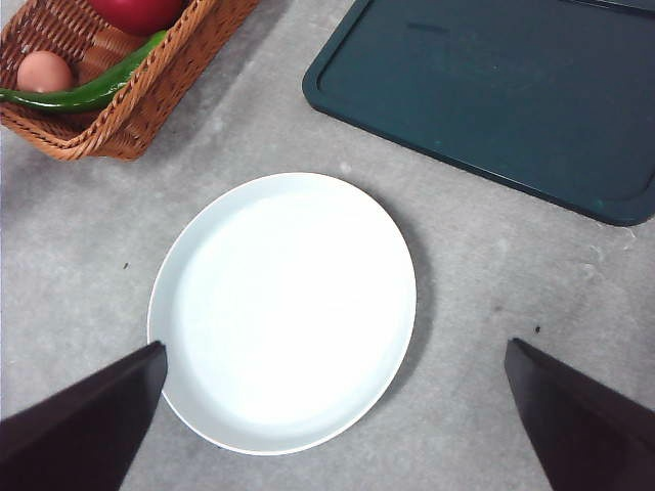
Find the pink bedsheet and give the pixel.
No pink bedsheet visible
More than 0.2 m between the camera and the surface at (3, 173)?
Yes
Find a long green pepper. Give the pixel, then the depth in m.
(87, 92), 0.40 m
Point to an egg, then give the depth in m.
(44, 72), 0.42 m
If I'm looking through this camera, how far away is the plate seen at (281, 312), in m?
Approximately 0.31 m
So how far away from us is the surface at (483, 249) in this picture, in m?
Approximately 0.29 m
